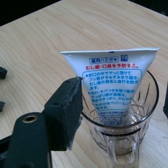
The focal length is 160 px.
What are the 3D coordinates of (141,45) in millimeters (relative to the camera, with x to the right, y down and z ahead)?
(121, -81, 321)

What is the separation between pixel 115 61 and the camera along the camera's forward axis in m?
0.10

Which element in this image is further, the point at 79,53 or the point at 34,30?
the point at 34,30

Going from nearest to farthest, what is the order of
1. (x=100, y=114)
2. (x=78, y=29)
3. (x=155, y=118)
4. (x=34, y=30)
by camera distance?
1. (x=100, y=114)
2. (x=155, y=118)
3. (x=78, y=29)
4. (x=34, y=30)

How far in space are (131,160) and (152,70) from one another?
0.16m

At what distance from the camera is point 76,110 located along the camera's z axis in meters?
0.09

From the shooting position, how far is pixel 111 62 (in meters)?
0.10

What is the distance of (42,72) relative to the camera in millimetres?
323

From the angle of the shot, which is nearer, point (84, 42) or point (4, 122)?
point (4, 122)

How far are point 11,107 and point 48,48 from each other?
147mm

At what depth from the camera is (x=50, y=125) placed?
75 mm

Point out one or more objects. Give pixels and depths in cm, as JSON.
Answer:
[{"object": "white toothpaste tube", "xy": [114, 84], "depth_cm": 11.1}]

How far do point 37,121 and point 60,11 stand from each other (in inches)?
17.91

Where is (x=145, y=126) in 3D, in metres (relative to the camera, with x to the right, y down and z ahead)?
(0.058, 0.040, 0.144)

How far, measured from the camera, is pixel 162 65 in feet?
0.91

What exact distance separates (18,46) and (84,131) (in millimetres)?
265

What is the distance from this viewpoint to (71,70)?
0.31m

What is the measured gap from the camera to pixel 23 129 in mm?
65
